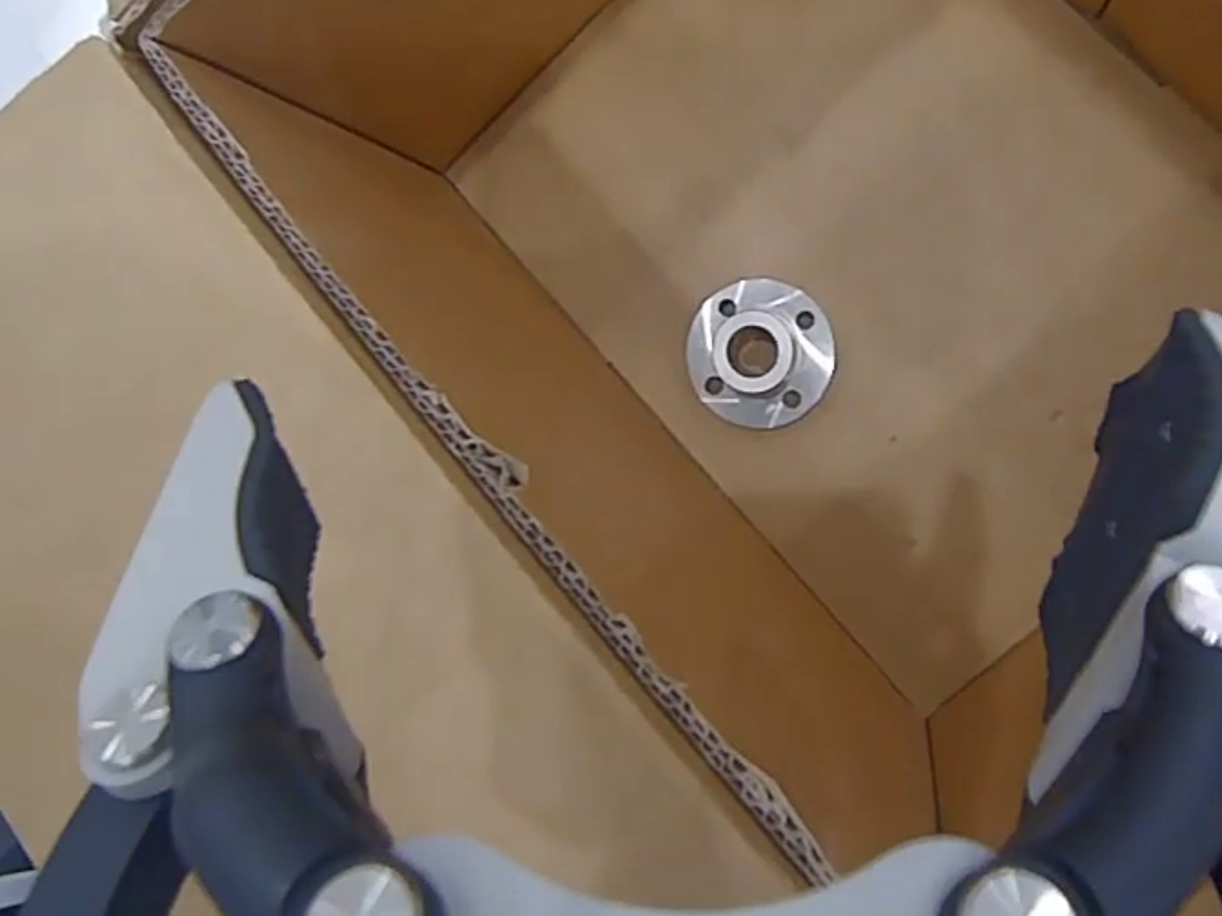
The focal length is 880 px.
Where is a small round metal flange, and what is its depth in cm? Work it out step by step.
Pixel: (762, 352)
Endpoints: (761, 277), (761, 428)
Size in pixels = 428 - 277 = 151 px
Actual size ≈ 5.6 cm
Depth = focal length * actual size / size in pixels = 880 * 5.6 / 151 = 32.6 cm
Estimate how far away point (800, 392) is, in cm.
31.9
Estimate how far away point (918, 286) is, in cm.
32.1
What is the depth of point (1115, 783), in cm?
6.8
